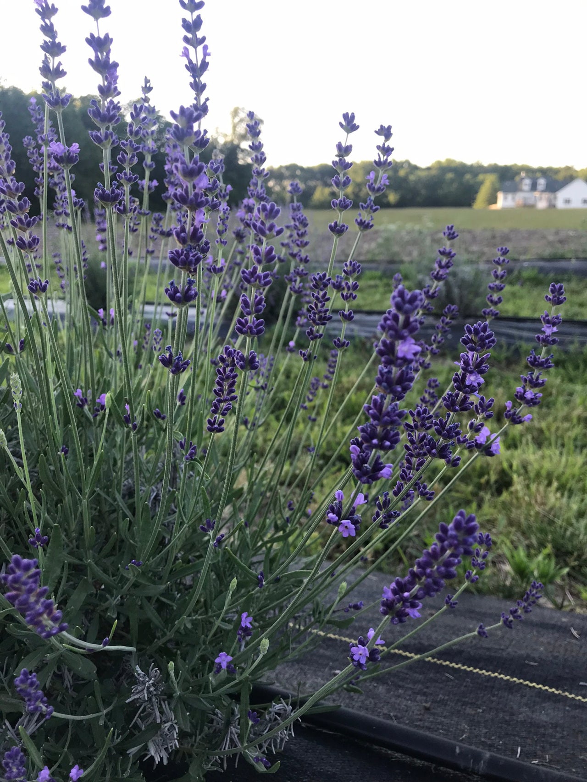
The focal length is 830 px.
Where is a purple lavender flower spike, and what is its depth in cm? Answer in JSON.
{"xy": [538, 362], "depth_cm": 39.2}
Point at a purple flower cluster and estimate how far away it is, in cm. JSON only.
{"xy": [390, 387], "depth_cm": 26.3}
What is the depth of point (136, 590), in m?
0.363
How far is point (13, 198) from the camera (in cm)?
34.1
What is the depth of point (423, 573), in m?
0.268
